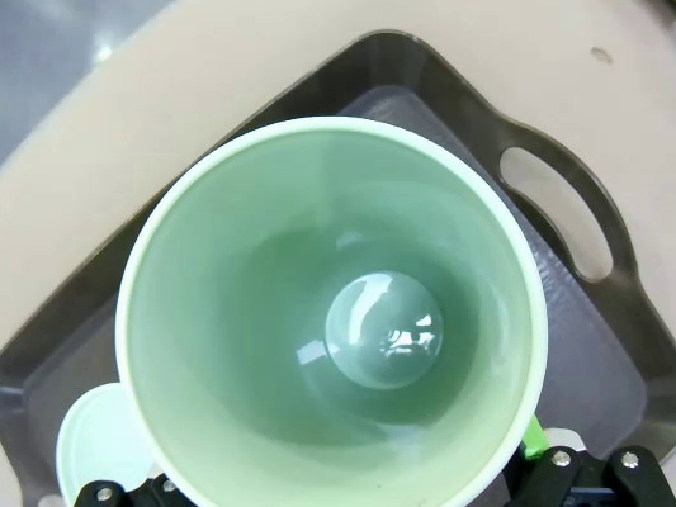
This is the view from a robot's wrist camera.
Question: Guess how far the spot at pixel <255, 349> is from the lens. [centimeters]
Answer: ~13.6 cm

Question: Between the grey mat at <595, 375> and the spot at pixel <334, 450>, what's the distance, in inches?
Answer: ~6.5 in

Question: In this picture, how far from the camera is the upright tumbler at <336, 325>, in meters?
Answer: ~0.185 m

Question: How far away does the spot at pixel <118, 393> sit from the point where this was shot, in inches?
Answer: ~8.1 in

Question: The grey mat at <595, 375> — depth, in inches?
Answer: ~8.4 in

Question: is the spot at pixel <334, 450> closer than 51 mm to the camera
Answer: No

